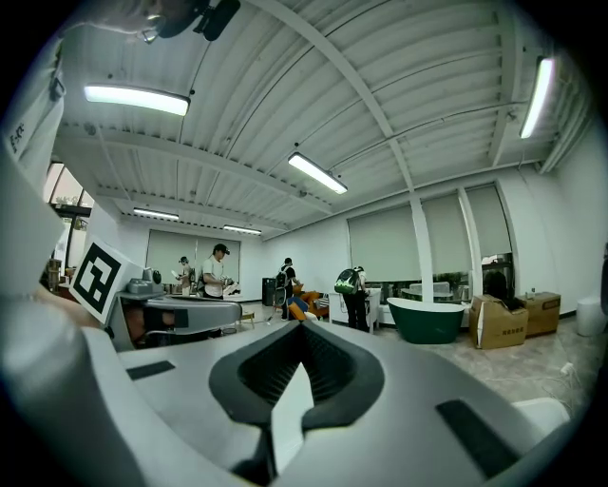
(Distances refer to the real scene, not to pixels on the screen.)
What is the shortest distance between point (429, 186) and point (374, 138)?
1603mm

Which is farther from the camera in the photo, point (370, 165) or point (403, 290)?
point (403, 290)

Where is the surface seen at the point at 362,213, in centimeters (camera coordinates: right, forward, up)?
(133.1, 313.8, 82.7)

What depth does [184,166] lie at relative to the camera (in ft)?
5.433

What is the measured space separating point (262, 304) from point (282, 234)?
255.0cm

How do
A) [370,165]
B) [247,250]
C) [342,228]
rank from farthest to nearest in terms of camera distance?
[247,250], [342,228], [370,165]

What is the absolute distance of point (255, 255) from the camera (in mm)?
4994

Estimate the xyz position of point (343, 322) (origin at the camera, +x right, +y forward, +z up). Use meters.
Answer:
(0.811, 2.783, -1.560)

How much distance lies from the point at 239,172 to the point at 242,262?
3434 mm

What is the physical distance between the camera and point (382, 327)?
2.415 m

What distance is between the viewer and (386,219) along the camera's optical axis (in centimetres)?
281.2

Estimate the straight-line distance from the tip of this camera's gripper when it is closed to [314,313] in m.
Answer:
3.212

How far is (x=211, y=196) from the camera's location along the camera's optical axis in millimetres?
2604

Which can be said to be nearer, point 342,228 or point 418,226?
point 418,226

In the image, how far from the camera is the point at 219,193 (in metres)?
2.550

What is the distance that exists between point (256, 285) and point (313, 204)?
3480mm

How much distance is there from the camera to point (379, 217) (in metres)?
2.923

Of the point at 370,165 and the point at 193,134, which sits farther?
the point at 370,165

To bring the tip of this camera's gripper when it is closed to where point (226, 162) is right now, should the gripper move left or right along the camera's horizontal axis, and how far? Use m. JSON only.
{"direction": "left", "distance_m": 1.093}

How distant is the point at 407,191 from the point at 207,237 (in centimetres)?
565.7

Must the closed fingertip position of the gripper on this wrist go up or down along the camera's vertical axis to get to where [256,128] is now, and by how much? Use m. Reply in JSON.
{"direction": "up", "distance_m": 1.437}

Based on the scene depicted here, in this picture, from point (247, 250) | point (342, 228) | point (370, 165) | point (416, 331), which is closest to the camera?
point (416, 331)

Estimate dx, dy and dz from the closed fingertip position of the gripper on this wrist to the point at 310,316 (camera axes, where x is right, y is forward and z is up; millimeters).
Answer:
(80, 1853, -918)

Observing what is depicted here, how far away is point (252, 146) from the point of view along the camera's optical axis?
156.2 cm

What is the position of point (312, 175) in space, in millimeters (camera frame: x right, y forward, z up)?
(96, 1831, 1010)

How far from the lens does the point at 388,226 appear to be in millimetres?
2778

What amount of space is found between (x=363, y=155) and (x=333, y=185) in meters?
0.634
